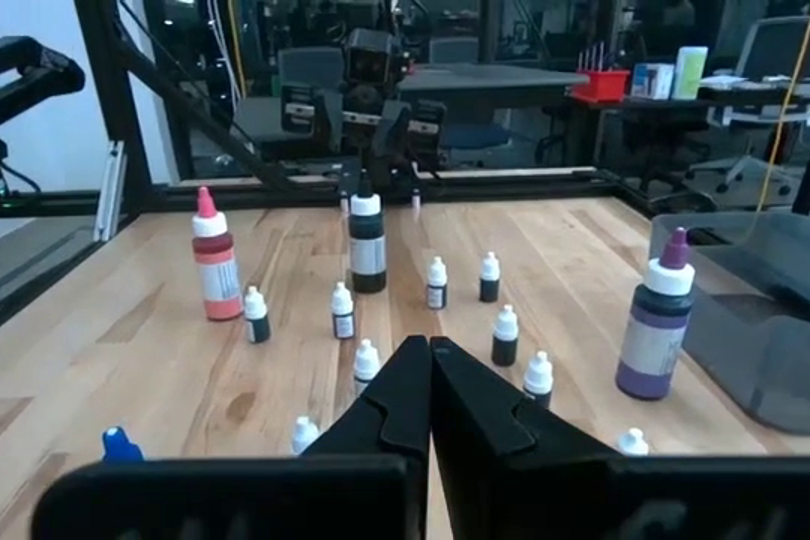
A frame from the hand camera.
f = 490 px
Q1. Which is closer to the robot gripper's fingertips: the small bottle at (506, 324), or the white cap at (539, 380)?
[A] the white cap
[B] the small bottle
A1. A

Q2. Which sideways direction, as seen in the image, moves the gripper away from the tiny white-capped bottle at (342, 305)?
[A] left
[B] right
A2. B

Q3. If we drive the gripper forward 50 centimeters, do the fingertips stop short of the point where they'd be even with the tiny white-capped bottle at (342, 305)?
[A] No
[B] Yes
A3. A

